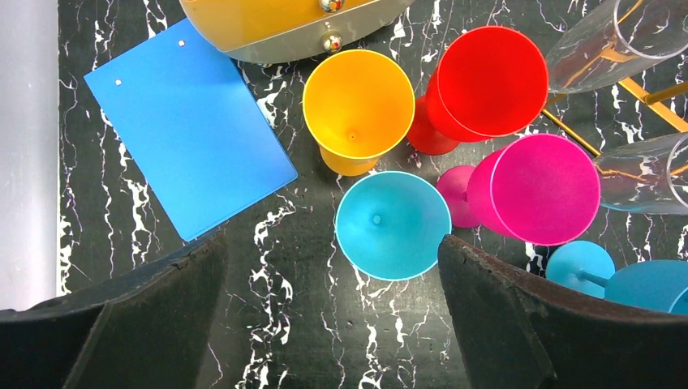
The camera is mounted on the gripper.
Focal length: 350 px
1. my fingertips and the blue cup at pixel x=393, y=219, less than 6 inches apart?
no
